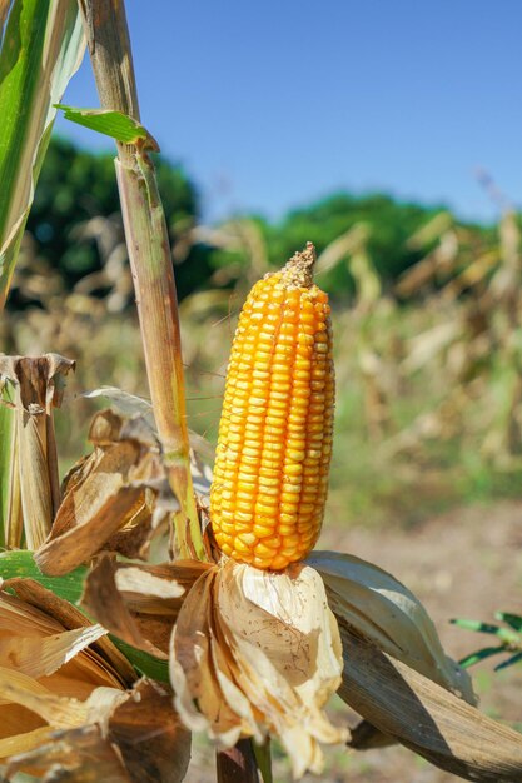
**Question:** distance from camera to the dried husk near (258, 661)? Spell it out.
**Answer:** Fifty-eight centimetres

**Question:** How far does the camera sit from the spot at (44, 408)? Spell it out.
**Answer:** Sixty-five centimetres

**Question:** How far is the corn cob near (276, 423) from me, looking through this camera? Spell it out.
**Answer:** Sixty-four centimetres

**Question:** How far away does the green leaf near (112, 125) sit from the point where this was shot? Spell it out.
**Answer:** Fifty-eight centimetres

